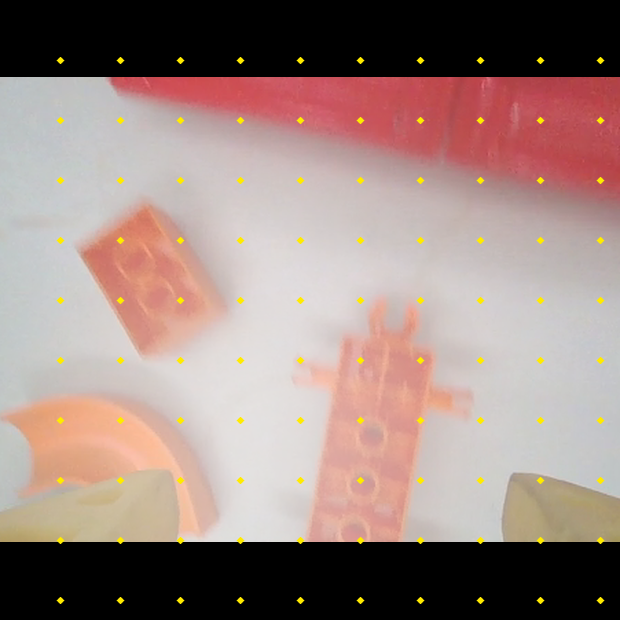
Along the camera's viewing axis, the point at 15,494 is 0.22 m out.
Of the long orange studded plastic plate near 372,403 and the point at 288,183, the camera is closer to the long orange studded plastic plate near 372,403.
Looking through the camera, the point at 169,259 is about 0.20 m away.
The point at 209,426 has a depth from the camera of 0.21 m.
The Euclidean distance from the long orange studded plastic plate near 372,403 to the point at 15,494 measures 0.15 m.
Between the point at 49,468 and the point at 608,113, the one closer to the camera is the point at 608,113.
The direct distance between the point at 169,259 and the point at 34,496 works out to 0.10 m.
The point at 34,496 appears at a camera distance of 0.21 m.
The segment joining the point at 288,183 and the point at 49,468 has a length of 0.14 m.
